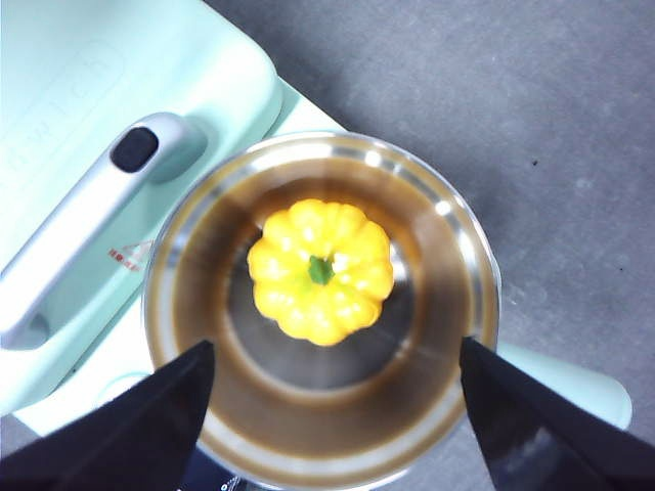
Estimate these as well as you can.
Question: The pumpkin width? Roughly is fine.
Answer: 7 cm

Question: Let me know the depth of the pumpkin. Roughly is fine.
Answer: 23 cm

